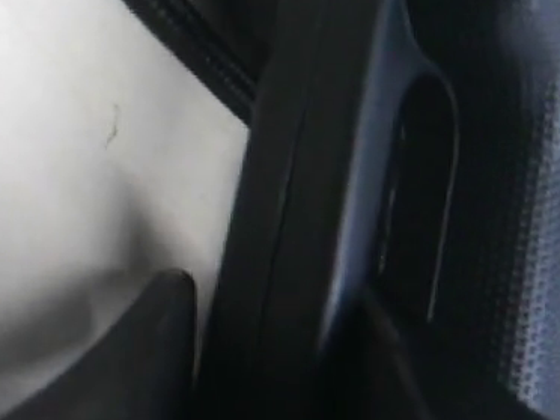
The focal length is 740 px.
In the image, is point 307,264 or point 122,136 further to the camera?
point 122,136

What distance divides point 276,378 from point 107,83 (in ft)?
0.190

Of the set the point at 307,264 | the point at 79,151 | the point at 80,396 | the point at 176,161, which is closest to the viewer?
the point at 80,396

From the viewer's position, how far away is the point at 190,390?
0.357ft

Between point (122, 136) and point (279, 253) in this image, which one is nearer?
point (279, 253)

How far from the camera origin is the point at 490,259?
0.127 m

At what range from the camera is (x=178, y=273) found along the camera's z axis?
11.7 cm

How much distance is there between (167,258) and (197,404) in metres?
0.050

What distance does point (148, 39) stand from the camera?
5.18 inches

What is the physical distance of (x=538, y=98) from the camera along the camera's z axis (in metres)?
0.125

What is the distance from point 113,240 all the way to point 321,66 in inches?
2.06

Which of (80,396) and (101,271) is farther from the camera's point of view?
(101,271)

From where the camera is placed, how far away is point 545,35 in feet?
0.380

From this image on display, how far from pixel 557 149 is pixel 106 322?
0.280 ft

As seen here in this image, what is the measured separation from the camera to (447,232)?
128 millimetres

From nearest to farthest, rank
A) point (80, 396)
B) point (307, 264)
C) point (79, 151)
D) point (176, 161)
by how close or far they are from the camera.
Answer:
point (80, 396)
point (307, 264)
point (79, 151)
point (176, 161)

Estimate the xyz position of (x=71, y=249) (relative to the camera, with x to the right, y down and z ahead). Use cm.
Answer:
(-3.5, 0.7, 12.5)

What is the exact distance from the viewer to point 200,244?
0.160 m

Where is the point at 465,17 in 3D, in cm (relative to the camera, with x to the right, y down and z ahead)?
(2.8, -2.9, 11.1)

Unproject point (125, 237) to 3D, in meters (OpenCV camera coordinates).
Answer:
(-0.029, 0.005, 0.137)

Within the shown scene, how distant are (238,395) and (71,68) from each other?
5.7 centimetres

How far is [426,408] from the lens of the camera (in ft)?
0.262
